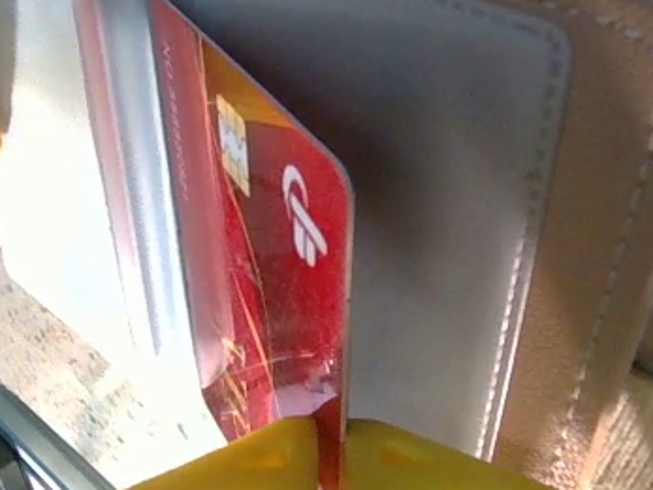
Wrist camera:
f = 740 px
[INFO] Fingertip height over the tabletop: 20 mm
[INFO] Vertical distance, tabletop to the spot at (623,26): 0 mm
